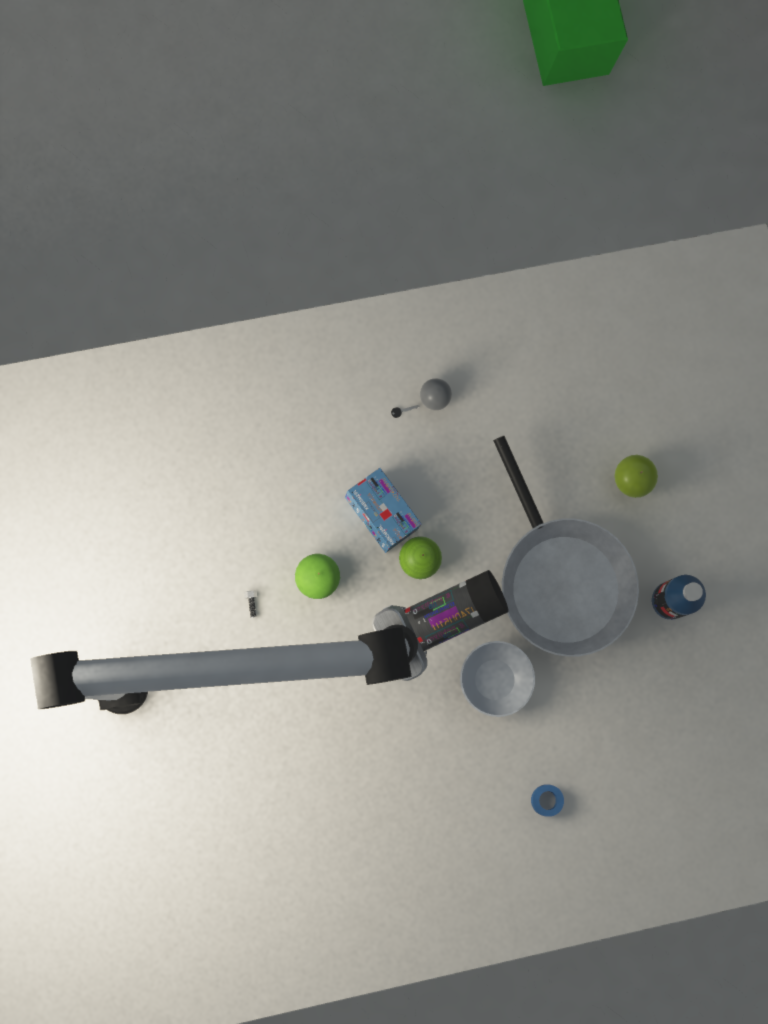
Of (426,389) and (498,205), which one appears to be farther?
(498,205)

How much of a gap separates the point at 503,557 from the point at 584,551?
0.144m

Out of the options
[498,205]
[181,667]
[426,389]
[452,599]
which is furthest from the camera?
[498,205]

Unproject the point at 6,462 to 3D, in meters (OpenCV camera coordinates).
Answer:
(-0.650, -0.085, 2.999)

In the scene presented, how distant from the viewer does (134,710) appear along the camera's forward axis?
2.930 meters

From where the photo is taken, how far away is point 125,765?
9.649 feet

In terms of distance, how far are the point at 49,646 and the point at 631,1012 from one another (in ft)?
5.042

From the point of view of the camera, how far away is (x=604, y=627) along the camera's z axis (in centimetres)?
304.0

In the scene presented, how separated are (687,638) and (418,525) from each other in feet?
1.710

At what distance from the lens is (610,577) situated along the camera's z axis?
10.026ft

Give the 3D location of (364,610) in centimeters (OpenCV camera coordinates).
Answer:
(-3.4, 17.0, 301.4)

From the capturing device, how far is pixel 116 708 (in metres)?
2.852

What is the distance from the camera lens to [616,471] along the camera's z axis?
119.96 inches

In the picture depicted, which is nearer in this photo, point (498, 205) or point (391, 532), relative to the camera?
point (391, 532)

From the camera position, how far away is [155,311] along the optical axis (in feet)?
12.468

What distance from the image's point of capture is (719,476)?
3104 mm

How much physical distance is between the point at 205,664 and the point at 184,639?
1.630 ft
